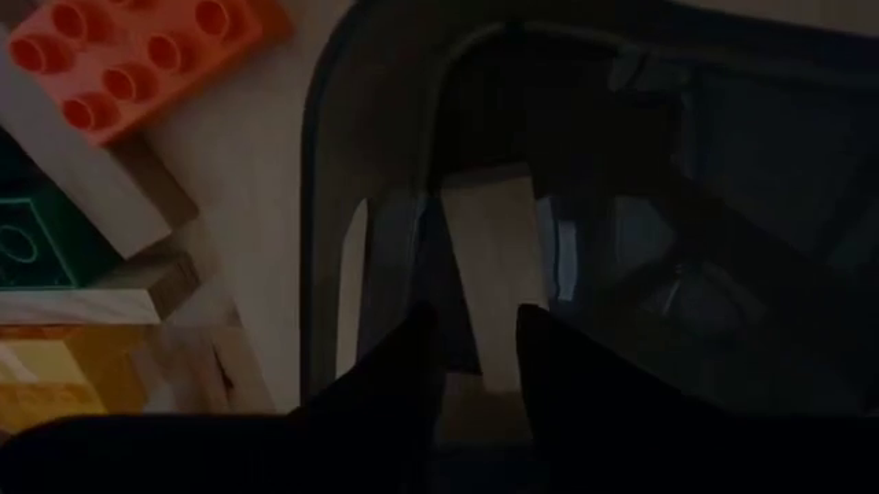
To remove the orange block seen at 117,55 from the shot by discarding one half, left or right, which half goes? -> left
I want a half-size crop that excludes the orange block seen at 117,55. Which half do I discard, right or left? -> left
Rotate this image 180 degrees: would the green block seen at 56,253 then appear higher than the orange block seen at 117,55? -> yes
